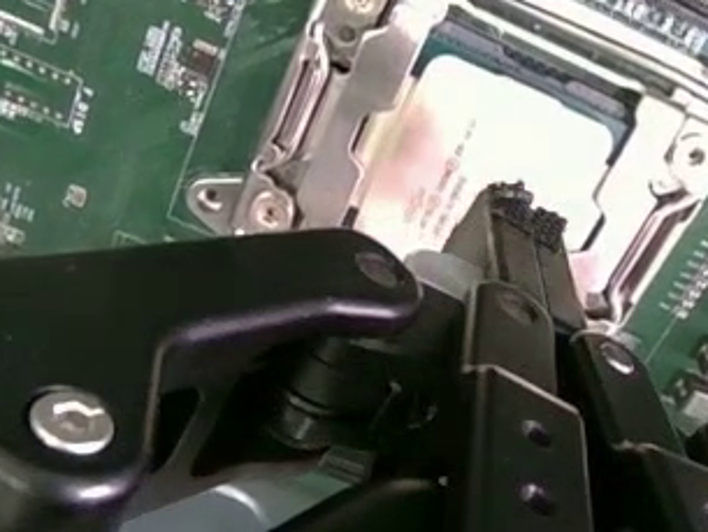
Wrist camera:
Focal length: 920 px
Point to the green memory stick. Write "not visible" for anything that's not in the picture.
not visible
